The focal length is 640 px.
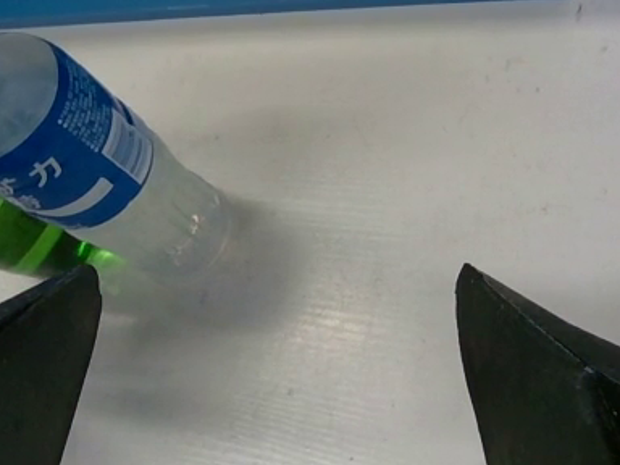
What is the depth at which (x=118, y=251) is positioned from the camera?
12.57 inches

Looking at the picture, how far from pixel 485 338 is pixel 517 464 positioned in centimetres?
2.6

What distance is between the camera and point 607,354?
95mm

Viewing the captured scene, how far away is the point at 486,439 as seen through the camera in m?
0.127

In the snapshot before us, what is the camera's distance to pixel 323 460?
1.050ft

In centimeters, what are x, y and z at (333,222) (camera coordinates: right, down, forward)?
(1.3, -0.6, 36.0)

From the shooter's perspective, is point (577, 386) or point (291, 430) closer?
point (577, 386)

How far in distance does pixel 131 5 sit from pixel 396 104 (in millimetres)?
211

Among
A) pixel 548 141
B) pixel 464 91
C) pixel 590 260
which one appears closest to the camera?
pixel 590 260

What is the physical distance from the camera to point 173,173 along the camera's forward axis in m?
0.314

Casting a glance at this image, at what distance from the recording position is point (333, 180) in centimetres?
36.8

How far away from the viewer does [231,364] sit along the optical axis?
1.146 ft

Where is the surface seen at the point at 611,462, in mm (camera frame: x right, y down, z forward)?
(35, 27, 75)

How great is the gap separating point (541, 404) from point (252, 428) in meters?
0.259

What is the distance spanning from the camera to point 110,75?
1.449 feet

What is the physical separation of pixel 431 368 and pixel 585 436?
9.57 inches

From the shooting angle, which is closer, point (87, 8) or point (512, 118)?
point (512, 118)

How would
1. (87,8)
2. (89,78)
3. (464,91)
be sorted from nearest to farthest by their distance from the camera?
(89,78)
(464,91)
(87,8)

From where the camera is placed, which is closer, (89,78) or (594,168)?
(89,78)

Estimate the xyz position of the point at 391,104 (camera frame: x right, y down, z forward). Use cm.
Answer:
(4.8, -7.6, 37.3)

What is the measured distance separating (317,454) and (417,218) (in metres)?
0.133

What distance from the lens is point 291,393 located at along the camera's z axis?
33.5cm

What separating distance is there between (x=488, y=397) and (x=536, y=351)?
1.15 inches
